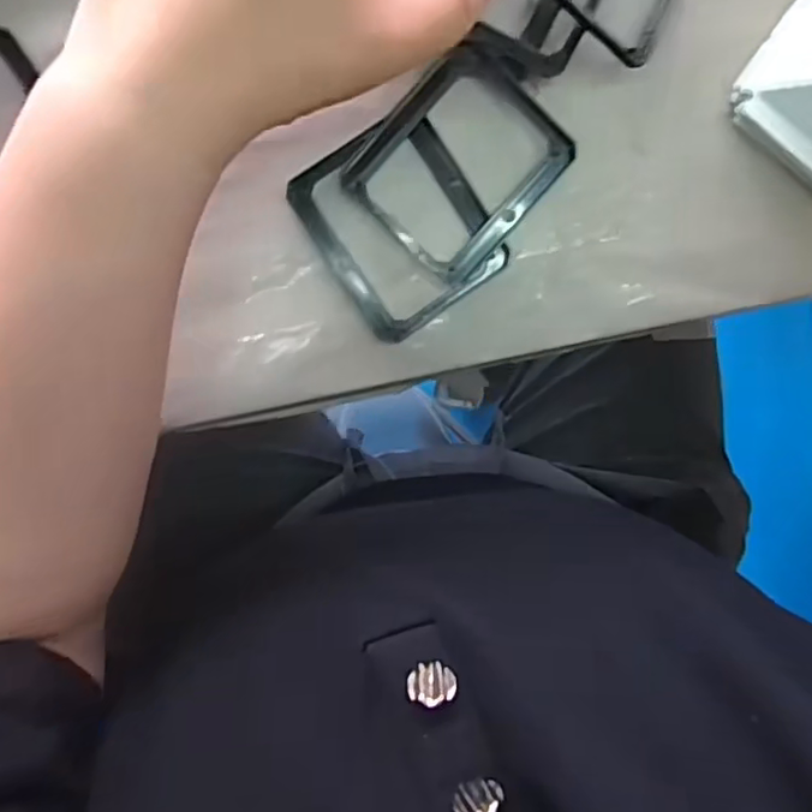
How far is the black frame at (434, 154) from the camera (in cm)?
31.0
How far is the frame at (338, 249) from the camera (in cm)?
31.4
